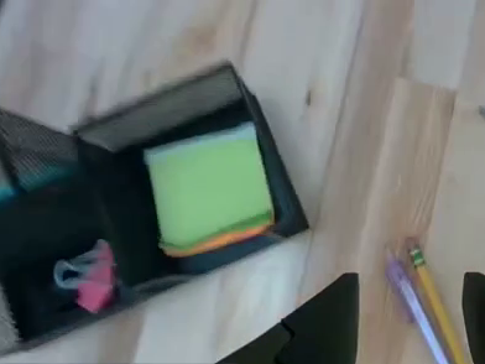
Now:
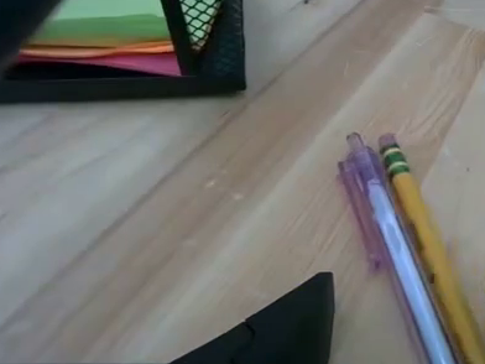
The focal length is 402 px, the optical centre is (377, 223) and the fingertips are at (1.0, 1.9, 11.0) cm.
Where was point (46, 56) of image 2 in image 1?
[202, 250]
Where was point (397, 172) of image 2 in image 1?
[419, 265]
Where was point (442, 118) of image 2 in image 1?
[426, 205]
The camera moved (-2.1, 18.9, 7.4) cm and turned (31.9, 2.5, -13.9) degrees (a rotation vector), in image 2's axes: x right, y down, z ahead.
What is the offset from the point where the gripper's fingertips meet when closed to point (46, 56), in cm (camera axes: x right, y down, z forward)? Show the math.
Match in image 1: (202, 250)
Lens distortion: small
Without the rotation = (202, 250) rotated by (-31.9, -2.5, 13.9) degrees = (112, 452)
Shift in y = 452 - 56 = 396 px
Pixels from centre = 452 - 223 = 229 px
Depth = (focal length * move down - pixels from centre * move ahead) / shift = (402 * 18.9 - 229 * 7.4) / 396 = (7597.8 - 1694.6) / 396 = 5903.2 / 396 = 14.9 cm
Right of the camera: about -12.5 cm
Down from the camera: about -6.3 cm
Offset = (right, down, depth) - fingertips = (-12.5, -6.3, 14.9) - (1.0, 1.9, 11.0) = (-13.5, -8.2, 3.9) cm
Between the fingers? no
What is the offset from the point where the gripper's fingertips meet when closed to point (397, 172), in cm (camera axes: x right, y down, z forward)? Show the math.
Match in image 1: (419, 265)
Lens distortion: small
Without the rotation = (419, 265) rotated by (-31.9, -2.5, 13.9) degrees = (363, 542)
Shift in y = 542 - 172 = 370 px
Pixels from centre = 542 - 223 = 319 px
Depth = (focal length * move down - pixels from centre * move ahead) / shift = (402 * 18.9 - 319 * 7.4) / 370 = (7597.8 - 2360.6) / 370 = 5237.2 / 370 = 14.2 cm
Right of the camera = (x - centre x) * depth / focal length = (397 - 377) * 14.2 / 402 = 0.7 cm
Down from the camera = (y - centre y) * depth / focal length = (172 - 223) * 14.2 / 402 = -1.8 cm
Offset = (right, down, depth) - fingertips = (0.7, -1.8, 14.2) - (1.0, 1.9, 11.0) = (-0.3, -3.7, 3.2) cm
Between the fingers? no
